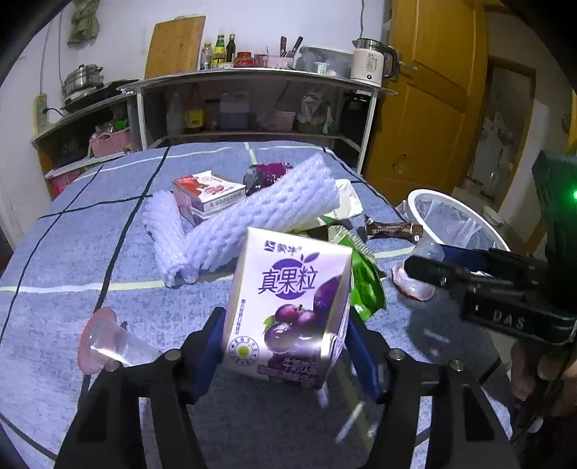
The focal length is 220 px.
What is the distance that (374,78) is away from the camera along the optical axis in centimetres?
67.0

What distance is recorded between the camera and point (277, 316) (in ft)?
0.32

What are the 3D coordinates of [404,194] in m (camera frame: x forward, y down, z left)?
(1.270, -0.377, -0.778)

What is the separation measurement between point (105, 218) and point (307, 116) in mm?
1095

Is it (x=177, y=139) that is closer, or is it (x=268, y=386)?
(x=268, y=386)

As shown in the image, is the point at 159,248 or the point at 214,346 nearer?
the point at 214,346

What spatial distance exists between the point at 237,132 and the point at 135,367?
1179 millimetres

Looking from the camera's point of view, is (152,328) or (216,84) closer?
(152,328)

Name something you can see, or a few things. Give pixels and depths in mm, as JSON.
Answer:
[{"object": "purple milk carton", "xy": [288, 307], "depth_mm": 99}]

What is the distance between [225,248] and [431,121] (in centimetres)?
141.8

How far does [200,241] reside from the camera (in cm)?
14.0

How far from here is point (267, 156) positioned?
14.54 inches

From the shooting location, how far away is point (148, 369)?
0.07 meters

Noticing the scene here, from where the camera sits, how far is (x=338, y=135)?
1.13 meters

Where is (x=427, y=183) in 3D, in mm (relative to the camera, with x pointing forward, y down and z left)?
(1230, -464, -963)

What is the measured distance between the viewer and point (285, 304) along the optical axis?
9.9 cm

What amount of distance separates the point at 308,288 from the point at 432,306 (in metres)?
0.13

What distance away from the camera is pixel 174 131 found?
949 mm
